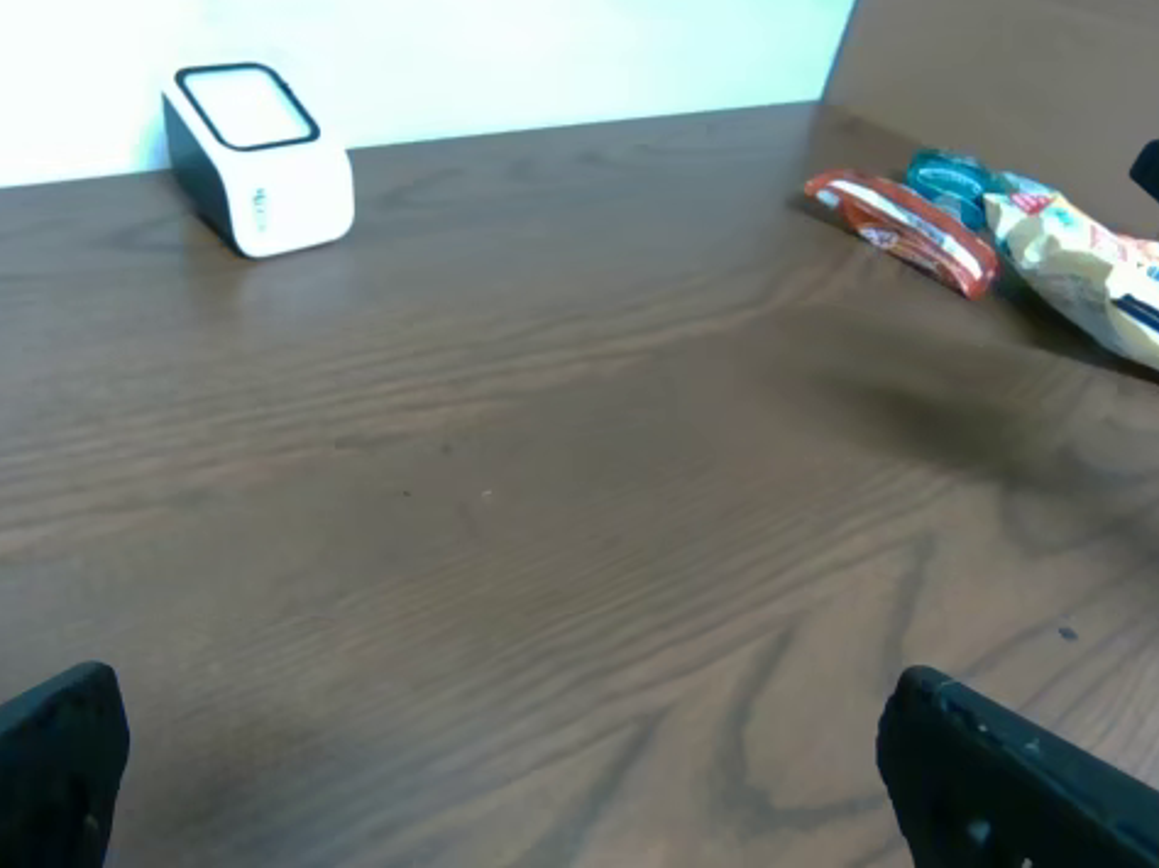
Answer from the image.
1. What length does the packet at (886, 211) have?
Approximately 0.156 m.
